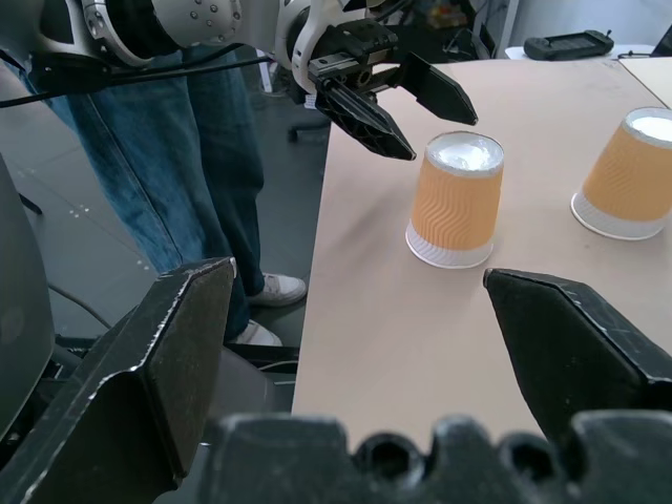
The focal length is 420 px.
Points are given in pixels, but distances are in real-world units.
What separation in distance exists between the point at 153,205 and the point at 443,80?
21.77 inches

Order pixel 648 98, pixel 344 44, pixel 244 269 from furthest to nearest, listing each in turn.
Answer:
pixel 244 269 → pixel 648 98 → pixel 344 44

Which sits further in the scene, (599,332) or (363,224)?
(363,224)

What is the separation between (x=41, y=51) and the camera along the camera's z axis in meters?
0.286

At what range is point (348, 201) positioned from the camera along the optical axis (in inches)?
15.17

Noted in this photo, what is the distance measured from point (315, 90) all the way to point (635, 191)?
252 millimetres

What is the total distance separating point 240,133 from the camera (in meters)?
0.806

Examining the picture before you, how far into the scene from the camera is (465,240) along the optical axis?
0.306m

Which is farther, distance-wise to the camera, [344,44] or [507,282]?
[344,44]

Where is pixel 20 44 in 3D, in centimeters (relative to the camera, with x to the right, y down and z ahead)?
(-21.4, -14.3, 28.4)

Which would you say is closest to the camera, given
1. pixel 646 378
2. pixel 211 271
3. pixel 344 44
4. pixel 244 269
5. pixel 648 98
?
pixel 646 378

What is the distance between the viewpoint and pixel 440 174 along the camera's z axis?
11.11 inches

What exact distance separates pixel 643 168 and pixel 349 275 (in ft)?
0.756

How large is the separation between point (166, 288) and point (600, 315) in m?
0.074

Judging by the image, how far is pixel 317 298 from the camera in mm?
307

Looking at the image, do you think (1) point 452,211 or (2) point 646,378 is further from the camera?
(1) point 452,211

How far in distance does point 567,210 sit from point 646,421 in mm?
355

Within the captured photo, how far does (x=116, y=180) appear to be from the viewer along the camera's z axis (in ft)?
2.135

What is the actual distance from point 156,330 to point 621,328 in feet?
0.239

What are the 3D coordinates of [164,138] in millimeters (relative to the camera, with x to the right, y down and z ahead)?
(-247, -169, 615)

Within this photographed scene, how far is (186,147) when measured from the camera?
2.169ft

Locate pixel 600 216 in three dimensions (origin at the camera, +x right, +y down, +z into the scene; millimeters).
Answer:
(222, -29, 340)

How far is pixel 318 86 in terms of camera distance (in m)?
0.264
